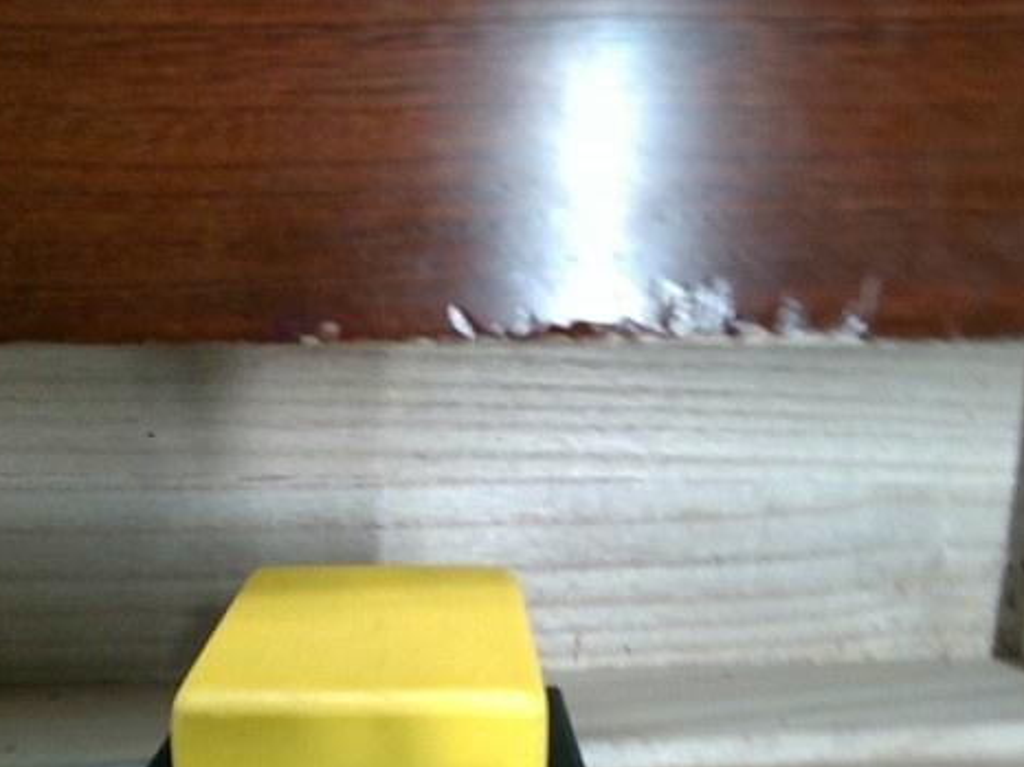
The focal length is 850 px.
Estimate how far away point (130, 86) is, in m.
0.13
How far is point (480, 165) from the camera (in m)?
0.14
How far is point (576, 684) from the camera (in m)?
0.23
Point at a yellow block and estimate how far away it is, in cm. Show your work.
Position in the image: (361, 717)
Edges: (174, 757), (546, 757)
Span in the image = 546 - 174 = 372 px
Real span ≈ 5.1 cm
Distance from the camera = focal length · real span / span in the image = 850 · 5.1 / 372 = 11.7 cm
